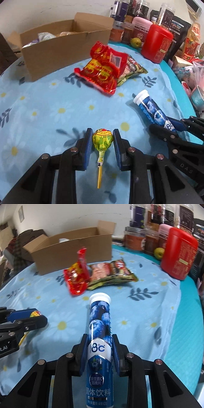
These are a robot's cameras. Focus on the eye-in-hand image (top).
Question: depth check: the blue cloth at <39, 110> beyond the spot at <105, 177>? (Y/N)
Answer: Y

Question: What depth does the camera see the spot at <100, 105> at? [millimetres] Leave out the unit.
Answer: 164

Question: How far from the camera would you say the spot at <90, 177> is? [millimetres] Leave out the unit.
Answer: 94

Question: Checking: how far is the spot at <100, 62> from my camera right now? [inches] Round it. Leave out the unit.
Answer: 7

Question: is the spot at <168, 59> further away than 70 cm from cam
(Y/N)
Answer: N

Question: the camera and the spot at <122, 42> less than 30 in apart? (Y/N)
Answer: Y

